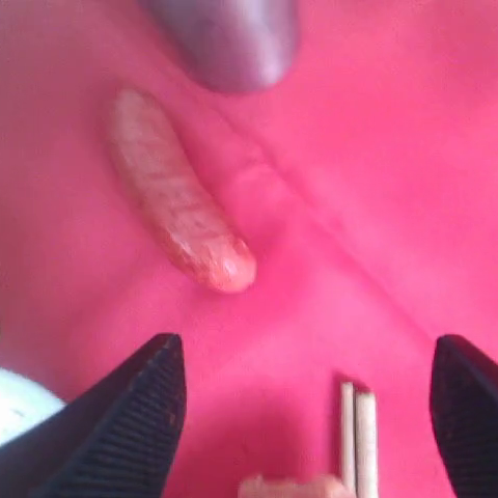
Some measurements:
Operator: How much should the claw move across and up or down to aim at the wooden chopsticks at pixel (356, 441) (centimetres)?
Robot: right 1.7 and down 5.9
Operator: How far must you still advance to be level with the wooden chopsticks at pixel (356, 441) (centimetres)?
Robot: 4.2
